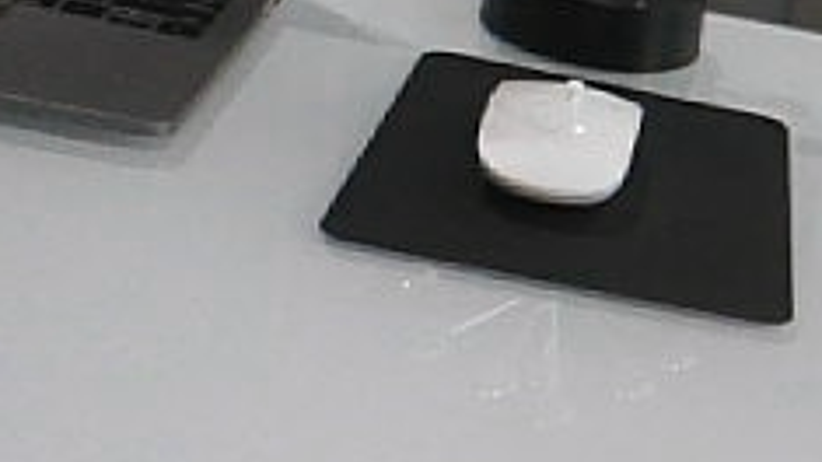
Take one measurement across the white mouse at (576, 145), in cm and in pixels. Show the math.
Physical size ≈ 5.6 cm
Edge pixels: (484, 122), (630, 159)
Apparent size = √((630 - 484)² + (159 - 122)²) = 151 px
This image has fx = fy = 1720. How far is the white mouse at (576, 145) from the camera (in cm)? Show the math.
Distance from the camera = focal length × physical size / apparent size = 1720 × 5.6 / 151 = 63.8 cm
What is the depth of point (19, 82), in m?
0.619
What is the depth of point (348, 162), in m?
0.635
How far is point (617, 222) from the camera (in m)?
0.629
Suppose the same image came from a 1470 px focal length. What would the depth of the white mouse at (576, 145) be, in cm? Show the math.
Distance from the camera = focal length × physical size / apparent size = 1470 × 5.6 / 151 = 54.5 cm
